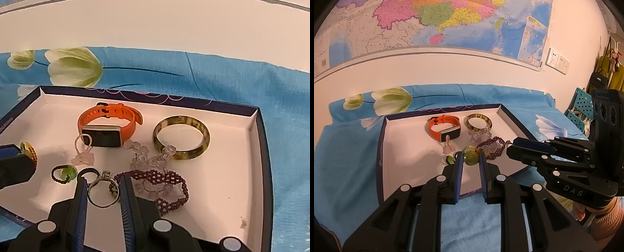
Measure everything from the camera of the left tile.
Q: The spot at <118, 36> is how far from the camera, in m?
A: 0.348 metres from the camera.
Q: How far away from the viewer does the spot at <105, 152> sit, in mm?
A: Maybe 236 millimetres.
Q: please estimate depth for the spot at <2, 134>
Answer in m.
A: Maybe 0.241 metres.
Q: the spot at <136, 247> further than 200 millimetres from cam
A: No.
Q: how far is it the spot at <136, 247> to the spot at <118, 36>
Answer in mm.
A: 337 millimetres or so.
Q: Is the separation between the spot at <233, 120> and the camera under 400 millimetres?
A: Yes.
